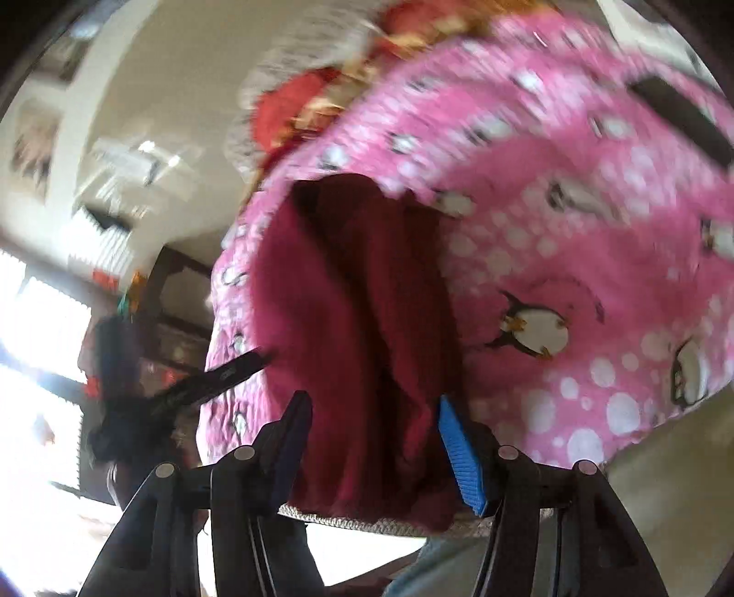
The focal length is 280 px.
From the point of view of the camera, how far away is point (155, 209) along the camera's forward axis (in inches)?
49.51

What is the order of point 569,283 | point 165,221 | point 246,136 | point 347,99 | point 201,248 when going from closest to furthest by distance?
point 569,283 < point 347,99 < point 246,136 < point 165,221 < point 201,248

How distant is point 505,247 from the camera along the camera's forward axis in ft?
0.534

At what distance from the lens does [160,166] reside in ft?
3.457

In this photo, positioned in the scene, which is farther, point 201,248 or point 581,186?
point 201,248

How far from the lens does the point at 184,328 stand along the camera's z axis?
2.126 meters

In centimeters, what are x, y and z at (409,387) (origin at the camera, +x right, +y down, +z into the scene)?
(2.0, 3.0, 13.6)

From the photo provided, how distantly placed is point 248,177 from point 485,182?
113.7 cm

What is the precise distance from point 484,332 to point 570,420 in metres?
0.073

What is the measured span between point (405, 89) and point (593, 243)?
12.13 inches

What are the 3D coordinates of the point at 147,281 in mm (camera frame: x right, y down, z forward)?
(-1318, -263, 1292)

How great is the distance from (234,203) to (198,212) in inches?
9.87

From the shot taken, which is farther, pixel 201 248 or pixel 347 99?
pixel 201 248

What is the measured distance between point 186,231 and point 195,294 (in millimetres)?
592

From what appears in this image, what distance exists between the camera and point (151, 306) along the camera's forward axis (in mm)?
1268

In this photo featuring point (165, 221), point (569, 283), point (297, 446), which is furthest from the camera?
point (165, 221)

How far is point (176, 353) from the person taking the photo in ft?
6.786

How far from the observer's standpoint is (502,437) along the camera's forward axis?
0.123m

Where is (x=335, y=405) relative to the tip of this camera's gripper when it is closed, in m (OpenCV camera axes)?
(-0.020, 0.008, 0.026)

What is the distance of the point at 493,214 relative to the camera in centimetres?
17.6

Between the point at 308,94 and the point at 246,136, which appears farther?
the point at 246,136

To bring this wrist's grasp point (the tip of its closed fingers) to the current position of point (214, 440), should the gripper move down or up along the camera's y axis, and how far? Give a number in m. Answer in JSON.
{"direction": "down", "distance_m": 0.127}

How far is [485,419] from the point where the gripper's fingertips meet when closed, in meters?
0.062

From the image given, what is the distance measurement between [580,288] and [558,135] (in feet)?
0.457

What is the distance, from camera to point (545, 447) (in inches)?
4.03

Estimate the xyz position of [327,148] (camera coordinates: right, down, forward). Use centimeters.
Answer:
(-6.2, -26.5, 35.9)

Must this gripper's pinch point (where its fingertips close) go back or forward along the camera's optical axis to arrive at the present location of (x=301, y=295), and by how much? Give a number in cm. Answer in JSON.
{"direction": "forward", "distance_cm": 4.9}
